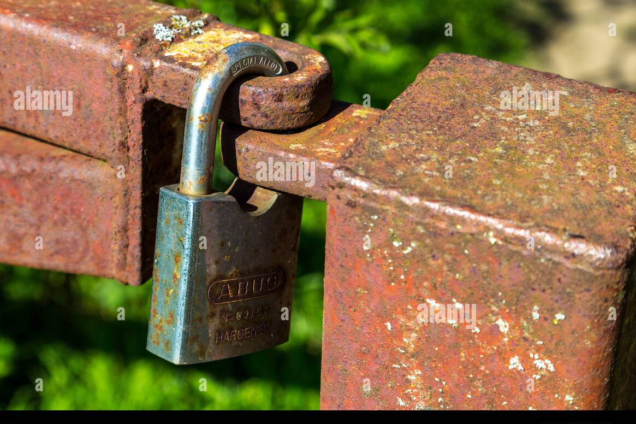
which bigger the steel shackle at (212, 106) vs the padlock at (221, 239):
padlock
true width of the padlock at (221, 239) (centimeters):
4.0
